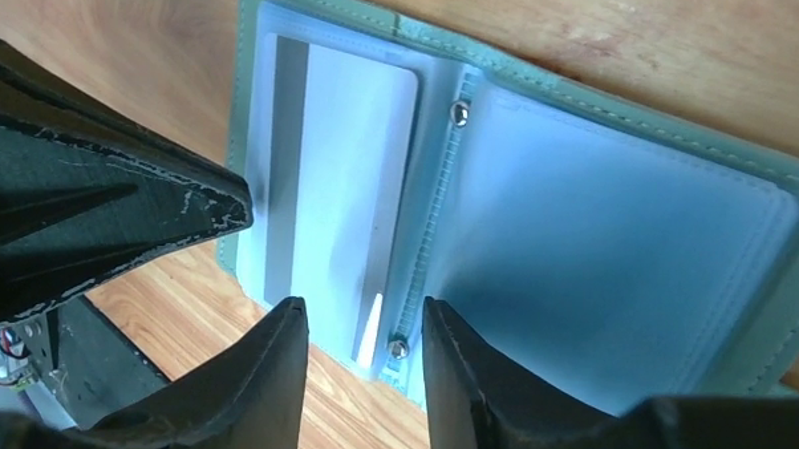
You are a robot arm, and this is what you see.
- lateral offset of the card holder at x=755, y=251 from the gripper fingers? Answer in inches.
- Something like 2.9 in right.
